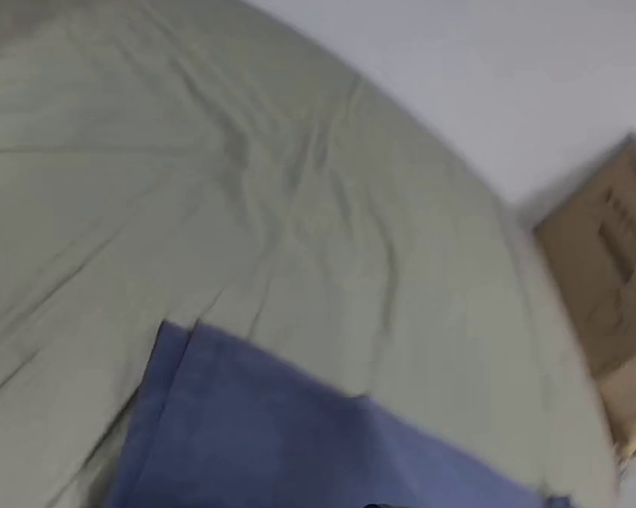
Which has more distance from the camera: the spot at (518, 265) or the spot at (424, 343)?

spot at (518, 265)

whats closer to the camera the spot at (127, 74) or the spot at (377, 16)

spot at (127, 74)

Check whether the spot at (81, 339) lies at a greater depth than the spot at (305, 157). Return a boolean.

false

